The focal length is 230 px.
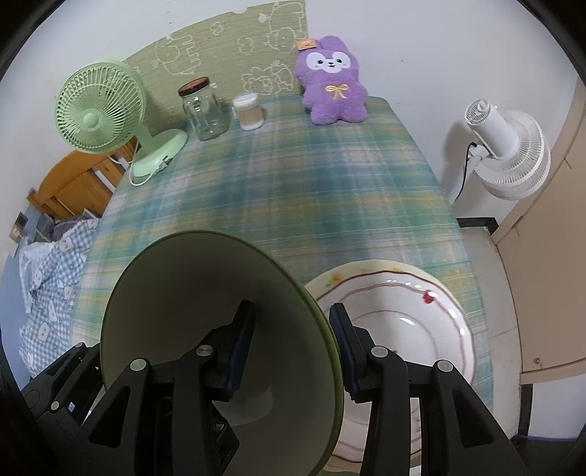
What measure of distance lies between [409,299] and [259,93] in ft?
1.856

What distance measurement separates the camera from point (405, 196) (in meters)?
0.296

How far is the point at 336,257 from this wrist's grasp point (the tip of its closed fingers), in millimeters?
152

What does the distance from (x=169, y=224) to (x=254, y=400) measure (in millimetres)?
319

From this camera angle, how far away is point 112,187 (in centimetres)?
68.8

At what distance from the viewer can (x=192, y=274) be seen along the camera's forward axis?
11.4 cm

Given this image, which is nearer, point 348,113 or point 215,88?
point 348,113

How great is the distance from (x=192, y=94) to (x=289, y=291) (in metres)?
0.468

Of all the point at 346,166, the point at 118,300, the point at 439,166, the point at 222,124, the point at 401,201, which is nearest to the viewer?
the point at 118,300

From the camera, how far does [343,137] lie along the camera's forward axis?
1.244 feet

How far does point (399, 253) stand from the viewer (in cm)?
25.8

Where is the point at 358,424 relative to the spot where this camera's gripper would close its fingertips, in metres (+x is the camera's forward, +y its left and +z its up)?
(0.026, -0.060, -0.124)

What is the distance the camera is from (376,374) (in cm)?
6.8

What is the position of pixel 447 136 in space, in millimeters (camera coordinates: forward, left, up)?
(537, -512, 376)

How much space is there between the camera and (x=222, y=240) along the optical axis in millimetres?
90

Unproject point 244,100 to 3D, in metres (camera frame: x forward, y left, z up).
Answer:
(0.376, 0.096, 0.304)

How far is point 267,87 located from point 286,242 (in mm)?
439

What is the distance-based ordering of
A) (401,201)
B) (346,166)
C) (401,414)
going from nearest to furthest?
(401,414) → (401,201) → (346,166)

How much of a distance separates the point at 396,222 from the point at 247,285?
0.791 feet

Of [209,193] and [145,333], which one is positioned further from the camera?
[209,193]

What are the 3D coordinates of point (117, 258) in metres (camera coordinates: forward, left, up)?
(0.328, 0.324, -0.014)

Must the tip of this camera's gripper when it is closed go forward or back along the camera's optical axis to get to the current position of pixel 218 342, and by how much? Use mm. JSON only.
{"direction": "back", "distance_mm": 47}

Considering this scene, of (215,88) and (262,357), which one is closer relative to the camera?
(262,357)

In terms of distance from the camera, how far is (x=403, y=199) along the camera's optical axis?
0.295 meters

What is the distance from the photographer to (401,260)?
0.252 meters

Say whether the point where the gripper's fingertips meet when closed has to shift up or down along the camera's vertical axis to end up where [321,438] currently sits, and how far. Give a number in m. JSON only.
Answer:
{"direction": "down", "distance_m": 0.028}

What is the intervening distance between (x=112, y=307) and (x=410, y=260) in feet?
0.960
